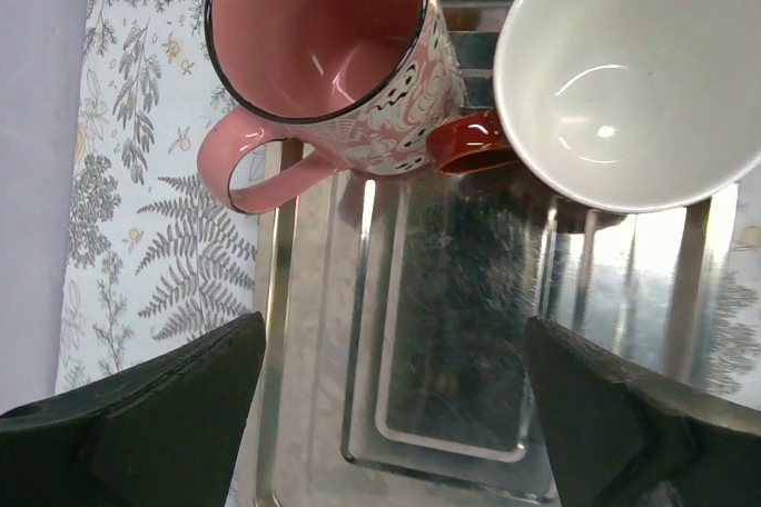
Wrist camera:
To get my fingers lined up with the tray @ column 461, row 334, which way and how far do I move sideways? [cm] 3.8 cm to the right
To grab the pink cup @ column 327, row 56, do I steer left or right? Left
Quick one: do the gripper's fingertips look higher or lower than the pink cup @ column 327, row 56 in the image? Lower
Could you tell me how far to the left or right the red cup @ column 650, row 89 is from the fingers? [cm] 12.7 cm to the right
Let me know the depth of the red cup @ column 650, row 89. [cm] 23.8 cm
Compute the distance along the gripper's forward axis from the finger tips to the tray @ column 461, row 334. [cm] 7.2 cm
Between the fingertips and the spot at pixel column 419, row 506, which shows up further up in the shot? The fingertips
